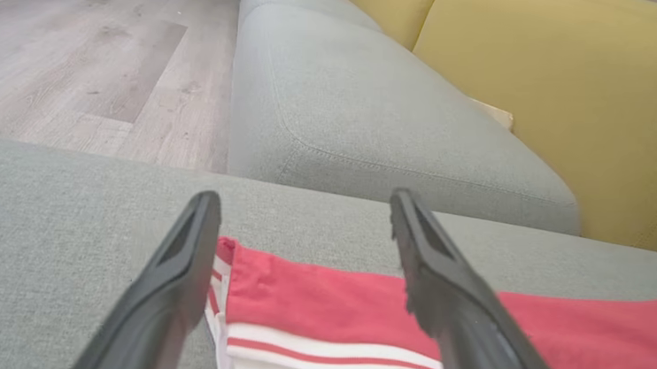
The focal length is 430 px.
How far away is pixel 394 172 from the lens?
62.2cm

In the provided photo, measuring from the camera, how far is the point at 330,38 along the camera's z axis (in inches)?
42.00

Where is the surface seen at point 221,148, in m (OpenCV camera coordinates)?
(-0.298, -0.102, 1.191)

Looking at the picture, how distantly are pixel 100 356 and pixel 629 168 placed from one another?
2.843 ft

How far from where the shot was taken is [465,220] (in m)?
0.474

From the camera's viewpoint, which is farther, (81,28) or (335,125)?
(81,28)

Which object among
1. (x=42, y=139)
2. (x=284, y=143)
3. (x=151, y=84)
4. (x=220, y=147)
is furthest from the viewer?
(x=151, y=84)

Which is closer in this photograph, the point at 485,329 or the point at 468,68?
the point at 485,329

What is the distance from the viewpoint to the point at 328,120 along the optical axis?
0.643m

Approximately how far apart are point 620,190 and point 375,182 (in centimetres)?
44.7

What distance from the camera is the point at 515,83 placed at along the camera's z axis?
1045mm

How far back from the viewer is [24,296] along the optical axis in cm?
21.2

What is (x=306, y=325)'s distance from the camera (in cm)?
22.2

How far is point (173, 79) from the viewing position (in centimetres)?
150.7

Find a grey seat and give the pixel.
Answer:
[356, 111]

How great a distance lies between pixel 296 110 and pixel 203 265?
1.949ft

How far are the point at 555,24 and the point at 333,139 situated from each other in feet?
2.232

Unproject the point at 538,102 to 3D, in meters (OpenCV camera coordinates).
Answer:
(0.460, -0.182, 0.965)

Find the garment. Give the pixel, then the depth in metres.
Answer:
[338,306], 0.239 metres
